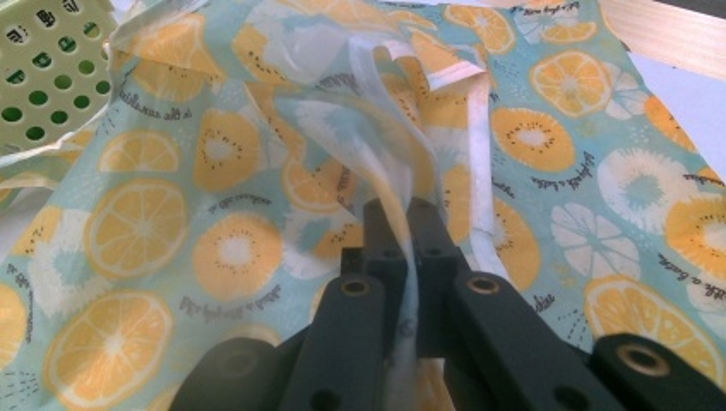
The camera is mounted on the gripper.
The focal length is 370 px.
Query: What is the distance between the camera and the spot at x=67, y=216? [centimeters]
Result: About 14.8 centimeters
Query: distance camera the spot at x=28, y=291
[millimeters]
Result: About 146 millimeters
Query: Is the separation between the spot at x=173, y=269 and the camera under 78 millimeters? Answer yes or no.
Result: No
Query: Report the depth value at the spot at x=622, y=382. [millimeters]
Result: About 52 millimeters
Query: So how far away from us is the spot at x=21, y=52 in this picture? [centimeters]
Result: About 18.4 centimeters
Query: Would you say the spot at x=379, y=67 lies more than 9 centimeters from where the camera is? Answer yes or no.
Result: Yes
